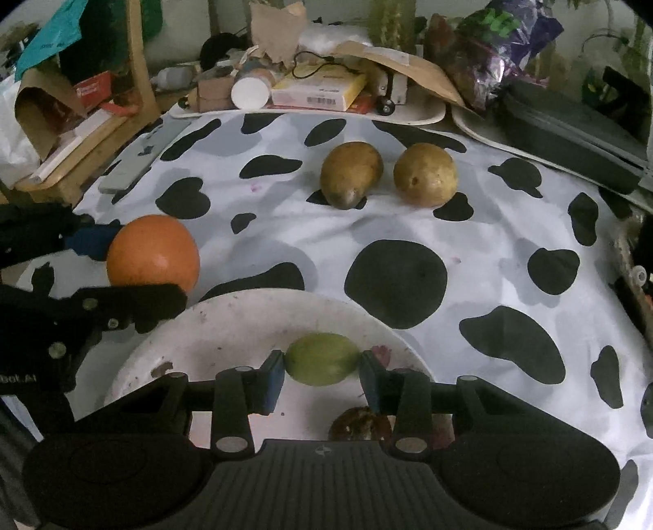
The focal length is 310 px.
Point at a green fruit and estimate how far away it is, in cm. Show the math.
Location: (322, 359)
Edge pixels: (322, 332), (322, 386)
Size in pixels = 386 - 332 = 54 px
Physical size ≈ 2.6 cm
Distance from the camera = focal length · physical size / size in pixels = 310 · 2.6 / 54 = 14.9 cm
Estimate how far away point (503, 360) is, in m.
0.168
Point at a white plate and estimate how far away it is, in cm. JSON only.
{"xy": [229, 326], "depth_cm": 18.2}
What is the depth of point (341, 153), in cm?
24.7
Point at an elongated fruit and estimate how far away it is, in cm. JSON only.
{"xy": [350, 173], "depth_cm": 24.0}
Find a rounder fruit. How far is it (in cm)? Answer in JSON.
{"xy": [424, 173], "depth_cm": 21.5}
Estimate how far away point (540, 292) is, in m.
0.192
